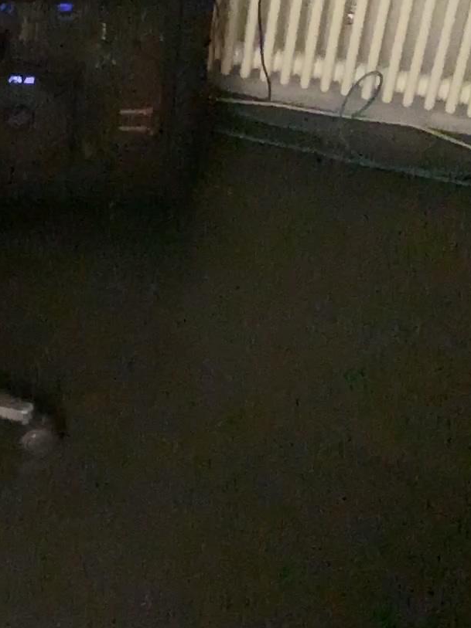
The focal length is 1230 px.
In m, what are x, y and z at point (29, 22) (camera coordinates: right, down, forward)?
(-0.40, -0.56, 2.32)

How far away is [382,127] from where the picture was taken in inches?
114

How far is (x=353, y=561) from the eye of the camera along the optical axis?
184 cm

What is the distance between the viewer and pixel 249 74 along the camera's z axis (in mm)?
2844

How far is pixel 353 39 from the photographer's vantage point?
2775mm

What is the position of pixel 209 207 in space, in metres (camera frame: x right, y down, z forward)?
(-0.06, -0.22, 2.59)

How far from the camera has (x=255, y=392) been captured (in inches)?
83.5

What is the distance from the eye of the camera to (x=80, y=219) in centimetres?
250

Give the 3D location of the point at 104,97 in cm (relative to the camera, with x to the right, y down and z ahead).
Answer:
(-26, -43, 244)

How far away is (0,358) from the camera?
6.91 feet

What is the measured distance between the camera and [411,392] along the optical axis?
2.17 metres

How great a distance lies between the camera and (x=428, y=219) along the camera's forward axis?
8.67 ft
